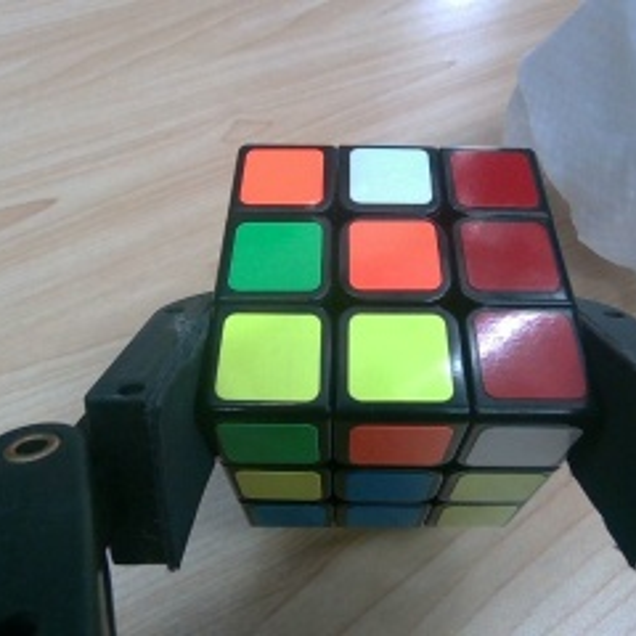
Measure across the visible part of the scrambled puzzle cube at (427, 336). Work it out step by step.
True span ≈ 4.9 cm
Edge pixels: (213, 336), (576, 336)
Span in pixels = 576 - 213 = 363 px
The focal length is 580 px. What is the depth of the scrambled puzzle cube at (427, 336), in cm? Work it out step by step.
Depth = focal length × true span / span in pixels = 580 × 4.9 / 363 = 7.8 cm
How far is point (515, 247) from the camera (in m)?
0.09
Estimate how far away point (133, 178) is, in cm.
20.2
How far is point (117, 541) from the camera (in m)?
0.07
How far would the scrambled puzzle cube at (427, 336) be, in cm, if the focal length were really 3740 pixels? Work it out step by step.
Depth = focal length × true span / span in pixels = 3740 × 4.9 / 363 = 50.5 cm
